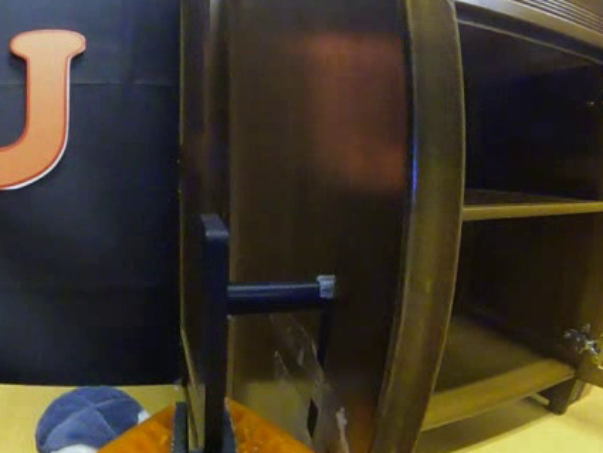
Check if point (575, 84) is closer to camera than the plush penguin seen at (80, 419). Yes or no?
no

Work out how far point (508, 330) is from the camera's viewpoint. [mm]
Around 714 millimetres.

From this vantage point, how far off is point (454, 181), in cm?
It's roughly 10.3 centimetres from the lens.

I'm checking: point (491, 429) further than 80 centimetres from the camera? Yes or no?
no

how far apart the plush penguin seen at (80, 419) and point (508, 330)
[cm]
Roughly 68.6 centimetres in a straight line.

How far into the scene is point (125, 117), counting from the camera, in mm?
632 millimetres or so.

